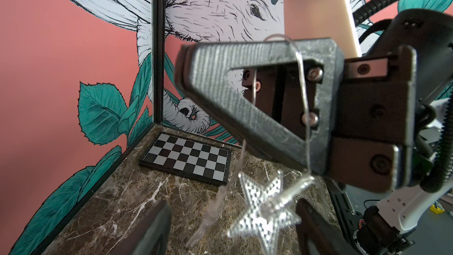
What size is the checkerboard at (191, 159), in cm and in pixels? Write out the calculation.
Physical size ≈ 27.1 cm
Opposite edges: (149, 149), (228, 168)
Size in the image = √((228 - 149)² + (168 - 149)²) = 81 px
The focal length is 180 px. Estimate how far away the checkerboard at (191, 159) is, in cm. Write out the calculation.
Depth = focal length × physical size / size in the image = 180 × 27.1 / 81 = 60.2 cm
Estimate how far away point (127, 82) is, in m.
0.562
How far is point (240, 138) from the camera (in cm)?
8.6
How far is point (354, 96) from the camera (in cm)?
9.5
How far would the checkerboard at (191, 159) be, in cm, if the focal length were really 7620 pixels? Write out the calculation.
Depth = focal length × physical size / size in the image = 7620 × 27.1 / 81 = 2549.4 cm
